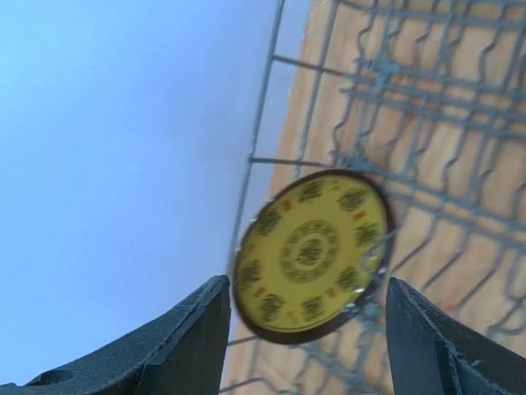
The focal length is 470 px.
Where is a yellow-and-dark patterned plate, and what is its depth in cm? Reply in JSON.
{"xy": [315, 249], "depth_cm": 38.3}
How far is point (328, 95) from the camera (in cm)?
45.1
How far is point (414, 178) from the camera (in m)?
0.39
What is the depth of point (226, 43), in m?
0.42
